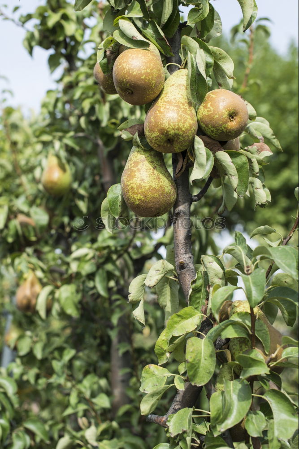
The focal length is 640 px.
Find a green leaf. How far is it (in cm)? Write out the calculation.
Location: (176, 330)
Opposite edges: (156, 354), (195, 309)
Apparent size = sqrt((195 - 156)^2 + (354 - 309)^2) = 60 px
Actual size: about 7.0 cm
Distance = focal length * actual size / apparent size = 640 * 7.0 / 60 = 74.7 cm
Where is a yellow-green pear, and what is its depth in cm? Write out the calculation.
Location: (172, 117)
Opposite edges: (166, 152), (180, 69)
Apparent size = sqrt((180 - 166)^2 + (152 - 69)^2) = 84 px
Actual size: about 10.5 cm
Distance = focal length * actual size / apparent size = 640 * 10.5 / 84 = 80.0 cm
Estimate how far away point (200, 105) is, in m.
0.821
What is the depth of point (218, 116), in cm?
79.2
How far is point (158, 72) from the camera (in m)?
0.811
